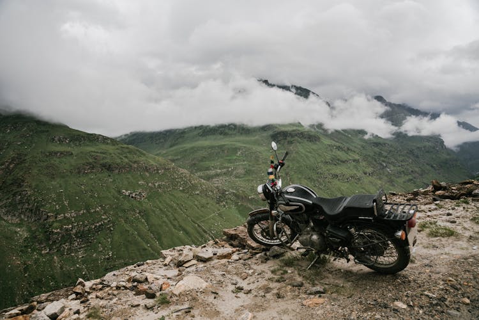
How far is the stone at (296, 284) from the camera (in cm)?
688.7
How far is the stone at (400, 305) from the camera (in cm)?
532.0
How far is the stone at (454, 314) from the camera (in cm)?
490.6
